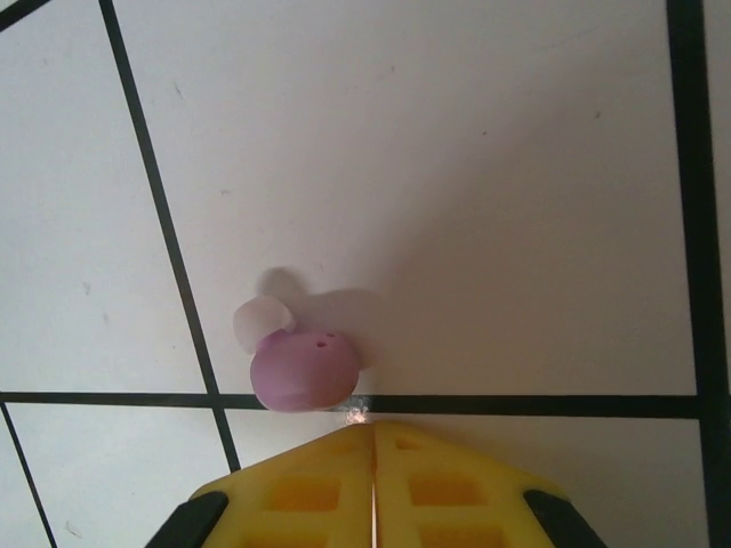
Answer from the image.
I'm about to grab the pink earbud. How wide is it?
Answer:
1.9 cm
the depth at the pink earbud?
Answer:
8.3 cm
